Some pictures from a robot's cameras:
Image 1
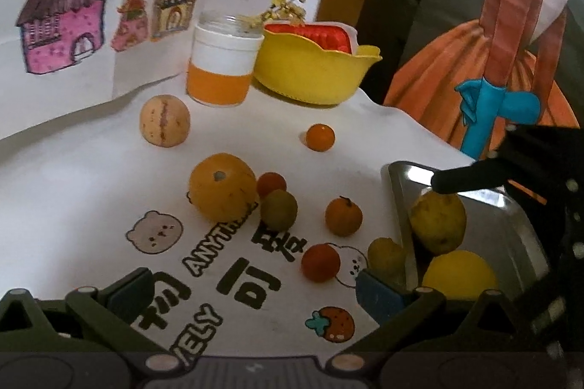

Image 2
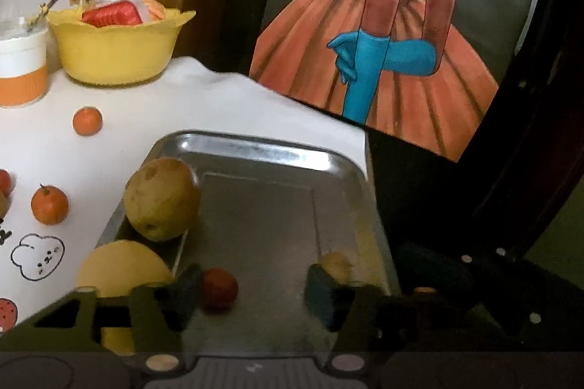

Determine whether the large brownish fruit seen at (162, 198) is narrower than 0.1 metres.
yes

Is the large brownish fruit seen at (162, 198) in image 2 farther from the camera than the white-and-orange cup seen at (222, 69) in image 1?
no

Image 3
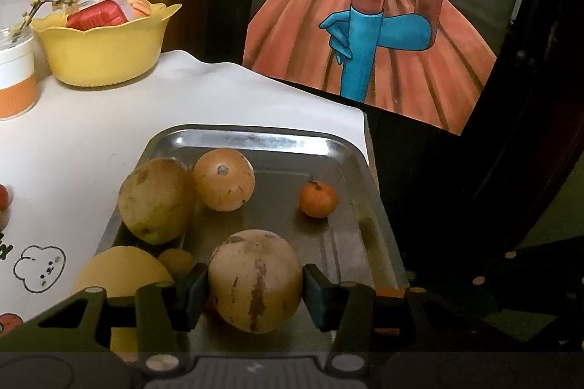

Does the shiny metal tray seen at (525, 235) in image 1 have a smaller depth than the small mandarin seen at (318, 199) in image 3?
no

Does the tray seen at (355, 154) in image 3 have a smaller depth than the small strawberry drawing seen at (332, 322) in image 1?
no

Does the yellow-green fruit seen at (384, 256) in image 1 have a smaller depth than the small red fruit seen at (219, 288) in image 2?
no

